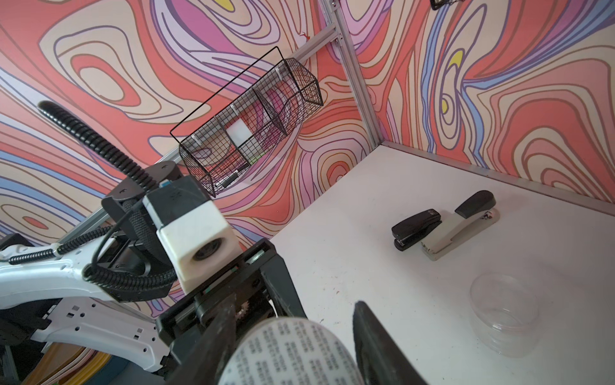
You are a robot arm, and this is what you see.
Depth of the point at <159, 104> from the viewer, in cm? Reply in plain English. The photo places the point at <159, 104> at a depth of 54.9 cm.
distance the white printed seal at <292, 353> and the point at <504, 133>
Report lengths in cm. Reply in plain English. The distance from the white printed seal at <292, 353> to the point at <504, 133> is 58.4 cm.
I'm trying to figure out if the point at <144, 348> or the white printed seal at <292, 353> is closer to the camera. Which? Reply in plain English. Of the point at <144, 348> and the white printed seal at <292, 353>, the shallower in depth is the white printed seal at <292, 353>.
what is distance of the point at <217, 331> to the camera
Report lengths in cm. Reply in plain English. The estimated depth of the point at <217, 331> from the camera is 7.6 cm.
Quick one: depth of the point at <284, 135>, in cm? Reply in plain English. The photo places the point at <284, 135> at a depth of 57.3 cm.
